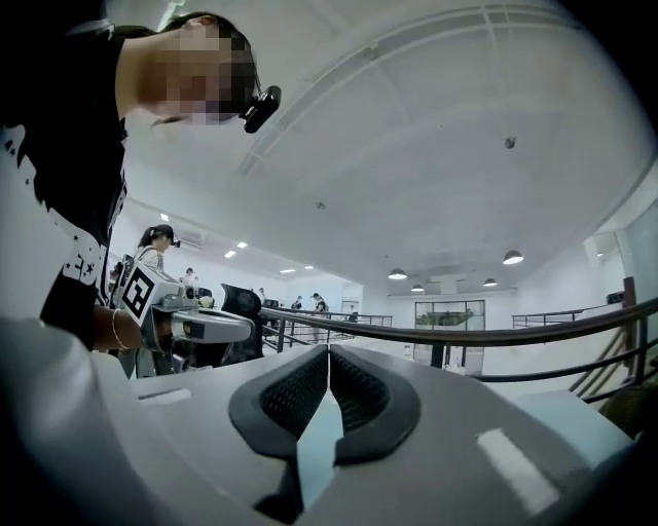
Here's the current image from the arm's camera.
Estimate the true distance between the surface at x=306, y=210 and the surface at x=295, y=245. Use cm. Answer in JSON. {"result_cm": 92.7}
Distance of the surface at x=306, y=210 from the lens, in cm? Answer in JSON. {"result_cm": 374.8}
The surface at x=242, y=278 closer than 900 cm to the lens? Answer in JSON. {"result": true}
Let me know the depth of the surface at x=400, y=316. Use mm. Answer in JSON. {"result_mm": 6634}
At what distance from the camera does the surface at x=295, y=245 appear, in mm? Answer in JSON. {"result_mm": 3731}
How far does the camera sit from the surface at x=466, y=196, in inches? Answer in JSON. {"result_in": 100.7}
